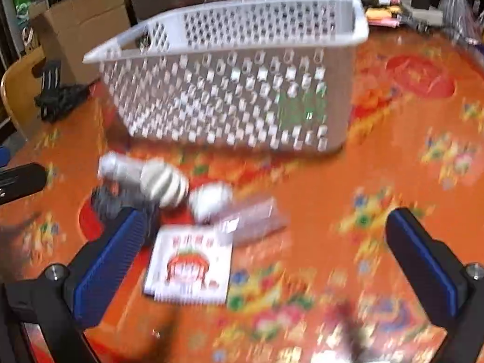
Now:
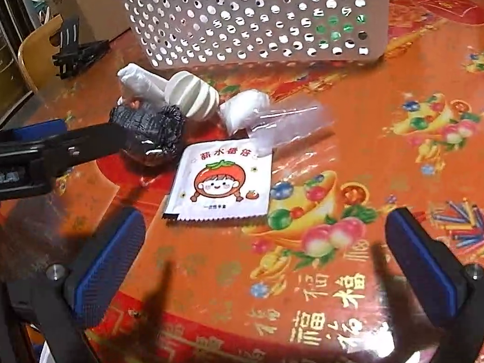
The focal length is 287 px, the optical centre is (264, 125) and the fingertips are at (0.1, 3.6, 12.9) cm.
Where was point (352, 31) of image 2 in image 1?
[313, 127]
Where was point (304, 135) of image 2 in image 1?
[260, 230]
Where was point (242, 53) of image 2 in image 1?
[211, 137]
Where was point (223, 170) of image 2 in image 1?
[191, 256]
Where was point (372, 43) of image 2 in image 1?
[331, 138]
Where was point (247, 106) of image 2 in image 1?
[212, 200]
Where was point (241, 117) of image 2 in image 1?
[206, 210]
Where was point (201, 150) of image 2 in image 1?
[173, 234]
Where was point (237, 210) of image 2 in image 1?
[201, 295]
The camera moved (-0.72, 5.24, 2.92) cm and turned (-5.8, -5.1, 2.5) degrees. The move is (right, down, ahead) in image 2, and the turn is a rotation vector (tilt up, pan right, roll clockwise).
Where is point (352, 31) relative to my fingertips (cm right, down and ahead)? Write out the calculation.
Same point in image 1: (313, 127)
Lens distortion: too large to triangulate
Estimated depth ≈ 22.4 cm
Right of the camera ≈ 7.4 cm
Down from the camera ≈ -7.9 cm
Offset = (right, down, depth) - fingertips = (7.4, -7.9, 22.4) - (0.1, 3.6, 12.9) = (7.3, -11.5, 9.5) cm
Is that point where the fingertips would close? no
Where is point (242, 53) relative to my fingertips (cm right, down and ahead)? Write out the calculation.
Same point in image 1: (211, 137)
Lens distortion: small
With the camera's turn undone = (211, 137) rotated by (5.8, 5.1, -2.5) degrees = (237, 110)
Shift in y = 110 - 53 = 57 px
Pixels from centre = 110 - 125 = -15 px
Depth = (focal length · move down - pixels from centre · move ahead) / shift = (287 · 5.24 - (-15) · 2.92) / 57 = (1503.88 - (-43.8)) / 57 = 1547.68 / 57 = 27.2 cm
Right of the camera ≈ -2.2 cm
Down from the camera ≈ -7.1 cm
Offset = (right, down, depth) - fingertips = (-2.2, -7.1, 27.2) - (0.1, 3.6, 12.9) = (-2.3, -10.7, 14.3) cm
Is that point where the fingertips would close? no
